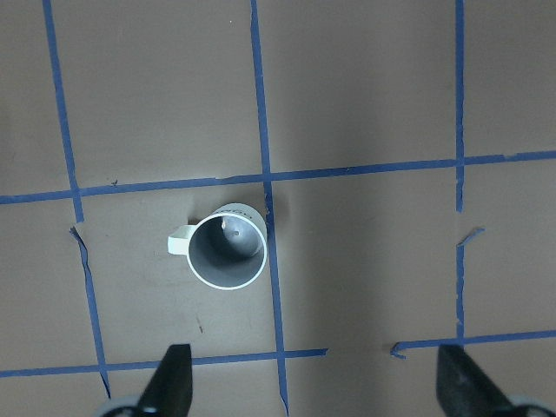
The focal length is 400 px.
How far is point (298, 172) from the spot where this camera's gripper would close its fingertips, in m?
0.35

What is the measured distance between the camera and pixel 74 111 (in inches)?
19.14

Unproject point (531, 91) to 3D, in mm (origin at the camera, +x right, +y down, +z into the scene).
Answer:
(302, -143, 484)

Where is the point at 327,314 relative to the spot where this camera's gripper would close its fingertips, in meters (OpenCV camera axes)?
(0.049, 0.079, 0.368)

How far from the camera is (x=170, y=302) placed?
52.6 centimetres

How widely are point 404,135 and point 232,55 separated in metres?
0.23

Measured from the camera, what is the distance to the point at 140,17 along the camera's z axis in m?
0.47

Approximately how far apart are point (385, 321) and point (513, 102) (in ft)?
1.03

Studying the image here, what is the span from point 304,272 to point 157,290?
0.630 ft

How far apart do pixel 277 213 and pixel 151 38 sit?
25.5 cm

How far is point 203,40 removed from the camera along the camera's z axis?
473mm

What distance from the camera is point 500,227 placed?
50.9cm

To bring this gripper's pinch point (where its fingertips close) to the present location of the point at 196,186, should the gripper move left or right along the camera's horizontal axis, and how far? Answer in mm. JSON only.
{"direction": "left", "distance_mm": 116}

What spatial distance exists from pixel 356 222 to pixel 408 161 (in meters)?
0.10

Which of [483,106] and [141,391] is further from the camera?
[141,391]

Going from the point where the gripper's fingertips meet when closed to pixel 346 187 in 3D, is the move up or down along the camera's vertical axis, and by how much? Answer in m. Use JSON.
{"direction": "up", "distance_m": 0.086}

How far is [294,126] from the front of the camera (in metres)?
0.49

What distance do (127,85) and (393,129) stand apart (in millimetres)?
325

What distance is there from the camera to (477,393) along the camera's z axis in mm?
116

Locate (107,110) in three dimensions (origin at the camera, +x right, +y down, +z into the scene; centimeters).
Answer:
(-20.9, -12.0, 48.6)

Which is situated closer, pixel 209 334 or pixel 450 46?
pixel 450 46

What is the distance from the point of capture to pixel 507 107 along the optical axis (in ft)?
1.60

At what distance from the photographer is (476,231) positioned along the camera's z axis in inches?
20.08

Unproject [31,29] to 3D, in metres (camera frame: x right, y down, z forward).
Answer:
(-0.292, -0.213, 0.470)

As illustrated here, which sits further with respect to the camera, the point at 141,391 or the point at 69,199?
the point at 141,391
